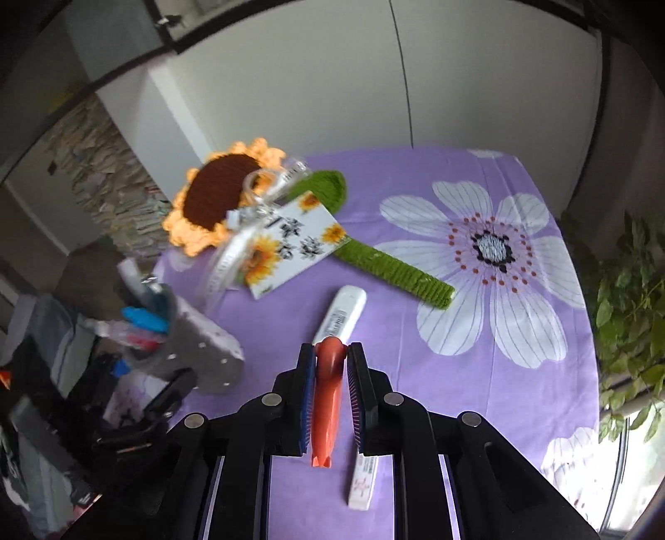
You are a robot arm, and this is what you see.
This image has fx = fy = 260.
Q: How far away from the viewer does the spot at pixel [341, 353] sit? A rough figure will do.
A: 0.12 m
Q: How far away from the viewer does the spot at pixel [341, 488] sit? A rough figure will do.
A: 0.15 m
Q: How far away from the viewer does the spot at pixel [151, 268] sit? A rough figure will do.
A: 1.21 m
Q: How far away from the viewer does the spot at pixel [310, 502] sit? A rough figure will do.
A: 0.15 m
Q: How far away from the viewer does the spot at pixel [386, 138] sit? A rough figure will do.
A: 0.54 m
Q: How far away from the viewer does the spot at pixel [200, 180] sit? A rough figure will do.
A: 0.29 m
